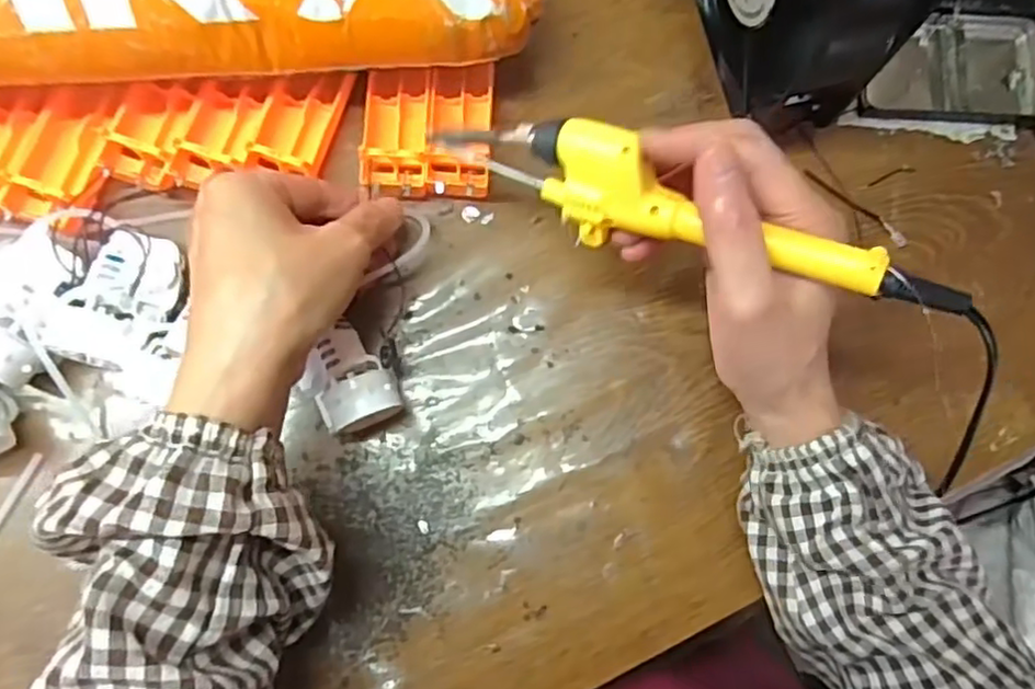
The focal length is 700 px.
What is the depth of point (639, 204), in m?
0.28
